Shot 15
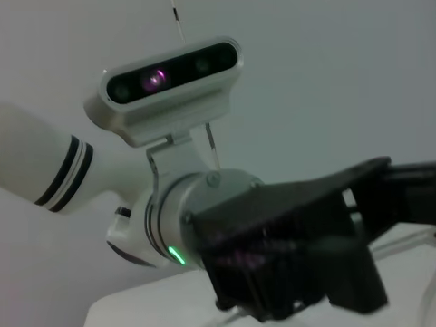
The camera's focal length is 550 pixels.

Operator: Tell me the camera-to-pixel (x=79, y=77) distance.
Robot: approximately 67.7 cm
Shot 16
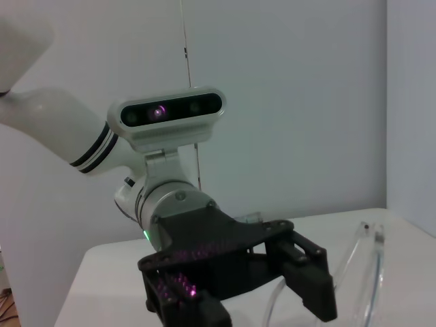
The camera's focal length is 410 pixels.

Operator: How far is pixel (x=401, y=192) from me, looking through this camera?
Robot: approximately 75.4 cm
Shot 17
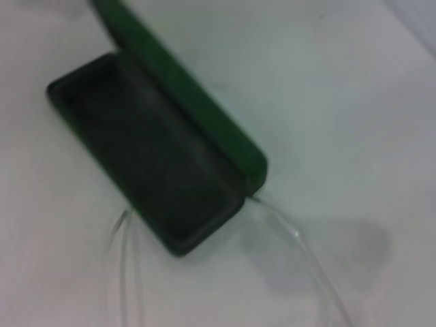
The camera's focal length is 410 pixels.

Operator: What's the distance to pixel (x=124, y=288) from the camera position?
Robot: approximately 25.5 cm
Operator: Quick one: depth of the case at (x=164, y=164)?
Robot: approximately 28.5 cm
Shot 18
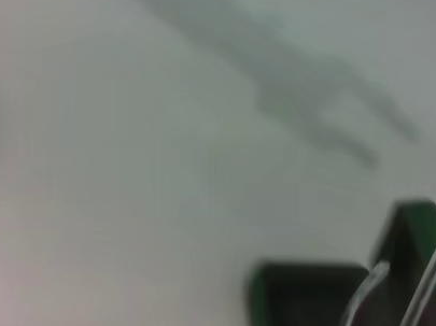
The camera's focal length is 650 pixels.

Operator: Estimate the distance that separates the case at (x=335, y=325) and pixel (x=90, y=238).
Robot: approximately 11.3 cm
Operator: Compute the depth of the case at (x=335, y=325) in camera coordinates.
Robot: approximately 28.7 cm
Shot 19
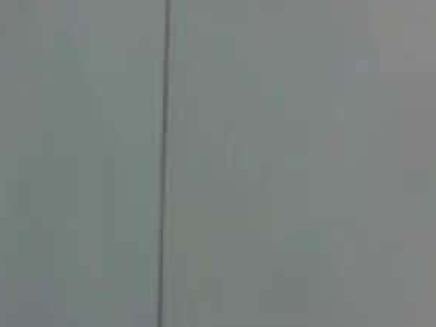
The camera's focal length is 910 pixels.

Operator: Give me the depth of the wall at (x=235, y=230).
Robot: approximately 51.2 cm
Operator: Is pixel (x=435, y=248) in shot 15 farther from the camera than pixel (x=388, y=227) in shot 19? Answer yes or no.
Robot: yes
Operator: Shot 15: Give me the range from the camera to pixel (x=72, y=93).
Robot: approximately 68.2 cm
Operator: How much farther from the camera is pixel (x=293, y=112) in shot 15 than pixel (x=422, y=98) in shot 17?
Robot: 36.1 cm
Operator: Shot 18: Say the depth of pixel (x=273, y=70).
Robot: approximately 40.1 cm
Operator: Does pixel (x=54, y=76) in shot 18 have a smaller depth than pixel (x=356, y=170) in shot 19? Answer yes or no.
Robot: yes
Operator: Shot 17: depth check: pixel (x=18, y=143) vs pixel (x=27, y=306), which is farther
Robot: pixel (x=18, y=143)
